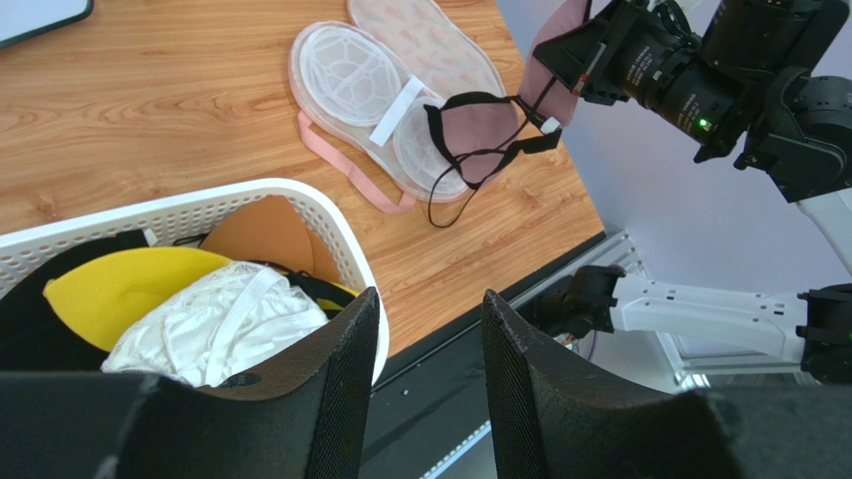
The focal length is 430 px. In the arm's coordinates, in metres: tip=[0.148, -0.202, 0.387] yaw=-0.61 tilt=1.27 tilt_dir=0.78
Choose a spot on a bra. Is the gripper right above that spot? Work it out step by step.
Bra: pixel (479, 129)
Spot straight below the gripper: (252, 364)
Error right in the picture ≈ 0.205 m
Error up in the picture ≈ 0.285 m
Picture right, in the arm's axes = (cos(yaw), sin(yaw)) = (cos(-0.61), sin(-0.61)) = (0.820, -0.573)
Picture up, in the arm's axes = (-sin(yaw), cos(yaw)) = (0.573, 0.820)
Move = error right · picture right + error up · picture up = 0.205 · (0.820, -0.573) + 0.285 · (0.573, 0.820) = (0.331, 0.116) m
Goal = tip + move = (0.148, -0.202) + (0.331, 0.116) = (0.479, -0.086) m
Distance to move = √(0.331² + 0.116²) = 0.351 m
Lined up (within 0.02 m)? 0.351 ≥ 0.02, so no
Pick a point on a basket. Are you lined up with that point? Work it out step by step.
Basket: pixel (353, 257)
Spot straight below the gripper: (252, 364)
Error right in the picture ≈ 0.073 m
Error up in the picture ≈ 0.110 m
Picture right, in the arm's axes = (cos(yaw), sin(yaw)) = (cos(-0.61), sin(-0.61)) = (0.820, -0.573)
Picture up, in the arm's axes = (-sin(yaw), cos(yaw)) = (0.573, 0.820)
Move = error right · picture right + error up · picture up = 0.073 · (0.820, -0.573) + 0.110 · (0.573, 0.820) = (0.123, 0.048) m
Goal = tip + move = (0.148, -0.202) + (0.123, 0.048) = (0.271, -0.154) m
Distance to move = √(0.123² + 0.048²) = 0.132 m
Lined up (within 0.02 m)? 0.132 ≥ 0.02, so no
